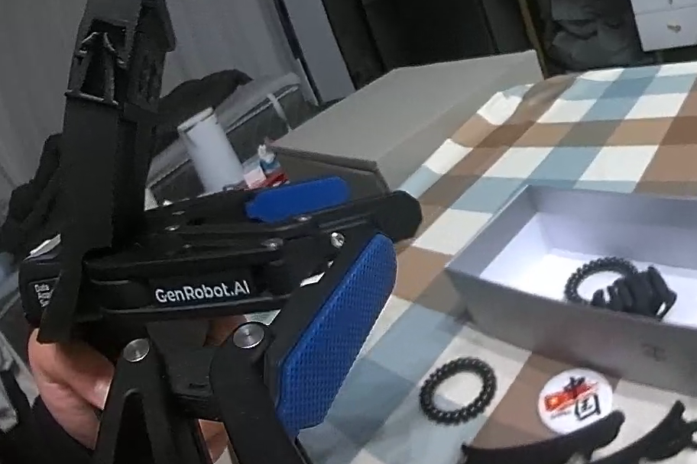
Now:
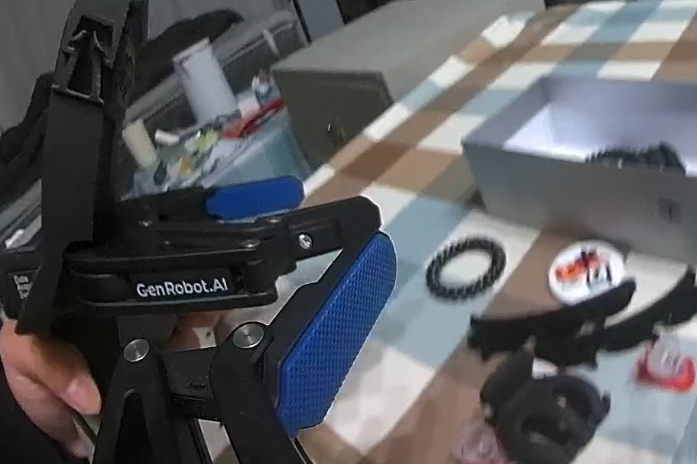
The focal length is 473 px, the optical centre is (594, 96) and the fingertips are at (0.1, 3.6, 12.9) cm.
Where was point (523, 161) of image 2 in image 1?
[507, 292]
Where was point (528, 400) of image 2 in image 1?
out of view
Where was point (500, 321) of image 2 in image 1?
[491, 450]
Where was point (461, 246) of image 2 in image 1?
[454, 366]
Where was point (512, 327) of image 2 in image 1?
[502, 455]
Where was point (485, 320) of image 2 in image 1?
[476, 449]
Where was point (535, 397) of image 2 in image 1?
out of view
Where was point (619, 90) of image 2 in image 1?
[608, 202]
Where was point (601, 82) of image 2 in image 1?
[590, 193]
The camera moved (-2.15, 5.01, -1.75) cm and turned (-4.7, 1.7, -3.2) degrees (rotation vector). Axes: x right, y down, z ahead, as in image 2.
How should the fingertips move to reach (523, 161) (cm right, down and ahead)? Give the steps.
Match in image 1: (507, 292)
Lens distortion: too large to triangulate
Depth ≈ 26.7 cm
Right of the camera = (x - centre x) * depth / focal length = (523 - 594) * 26.7 / 473 = -4.0 cm
Down from the camera = (y - centre y) * depth / focal length = (161 - 96) * 26.7 / 473 = 3.7 cm
From the fingertips = (right, down, depth) - fingertips = (-4.0, 3.7, 26.7) - (0.1, 3.6, 12.9) = (-4.1, 0.1, 13.8) cm
If I closed now, would that point be between the fingertips? no
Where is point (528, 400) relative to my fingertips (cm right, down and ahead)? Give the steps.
Match in image 1: out of view, so can't triangulate
Depth ≈ 15.5 cm
Right of the camera ≈ -2.6 cm
Down from the camera ≈ 11.9 cm
From the fingertips = (right, down, depth) - fingertips = (-2.6, 11.9, 15.5) - (0.1, 3.6, 12.9) = (-2.7, 8.3, 2.6) cm
If I closed now, would that point be between the fingertips? no
